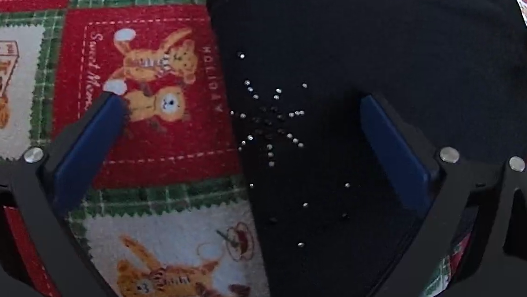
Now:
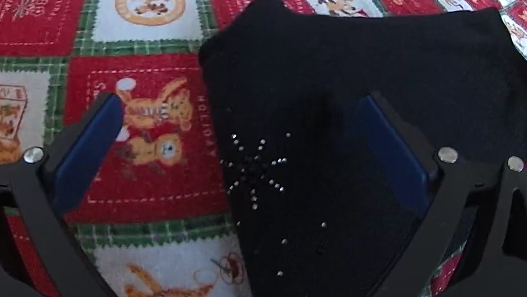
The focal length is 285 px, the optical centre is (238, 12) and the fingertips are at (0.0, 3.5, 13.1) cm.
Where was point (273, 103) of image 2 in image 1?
[287, 51]
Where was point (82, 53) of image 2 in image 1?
[80, 5]
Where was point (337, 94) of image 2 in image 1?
[350, 48]
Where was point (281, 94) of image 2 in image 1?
[295, 42]
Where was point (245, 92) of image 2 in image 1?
[256, 39]
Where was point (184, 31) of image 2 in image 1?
out of view
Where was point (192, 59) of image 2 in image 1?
[197, 10]
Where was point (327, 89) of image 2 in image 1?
[340, 42]
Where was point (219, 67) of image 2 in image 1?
[227, 14]
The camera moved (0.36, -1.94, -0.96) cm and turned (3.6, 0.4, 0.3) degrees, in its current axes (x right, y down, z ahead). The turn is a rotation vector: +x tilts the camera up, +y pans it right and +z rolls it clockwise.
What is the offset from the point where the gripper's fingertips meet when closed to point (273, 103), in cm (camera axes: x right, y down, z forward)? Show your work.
Match in image 1: (287, 51)
Lens distortion: too large to triangulate
Depth ≈ 13.3 cm
Right of the camera ≈ 1.7 cm
Down from the camera ≈ 4.4 cm
Offset = (right, down, depth) - fingertips = (1.7, 4.4, 13.3) - (0.0, 3.5, 13.1) = (1.7, 0.9, 0.2) cm
If I closed now, would that point be between the fingertips? yes
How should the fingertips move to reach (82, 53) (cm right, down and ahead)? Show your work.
Match in image 1: (80, 5)
Lens distortion: too large to triangulate
Depth ≈ 15.2 cm
Right of the camera ≈ -9.4 cm
Down from the camera ≈ 2.5 cm
Offset = (right, down, depth) - fingertips = (-9.4, 2.5, 15.2) - (0.0, 3.5, 13.1) = (-9.4, -1.0, 2.1) cm
If I closed now, would that point be between the fingertips? no
